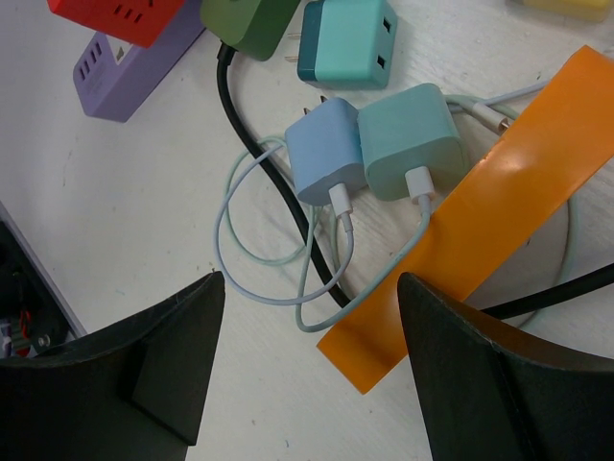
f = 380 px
Distance, please: fingertips to the orange strip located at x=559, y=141. Roughly is fine. Use a full sentence. The gap from the gripper tips to the orange strip is around 10 cm.
Which way should I jog the tool to line it up with the blue adapter located at x=346, y=36, left or right? Use a full sentence. In the photo, the blue adapter located at x=346, y=36 is found to the right of the gripper.
How far must the end effector move forward until its tips are level with the blue adapter located at x=346, y=36? Roughly is fine. Use a full sentence. Projected onto the approach axis, the distance from the fingertips to the blue adapter located at x=346, y=36 comes to 11 cm.
